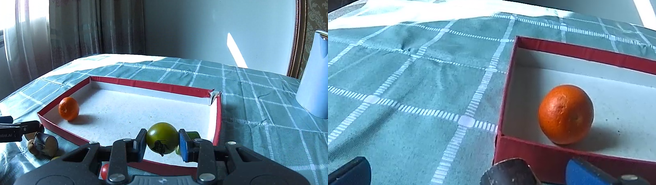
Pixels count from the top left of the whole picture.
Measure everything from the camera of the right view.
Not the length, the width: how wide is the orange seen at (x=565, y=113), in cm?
about 4.4 cm

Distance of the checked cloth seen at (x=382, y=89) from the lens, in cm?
about 27.8 cm

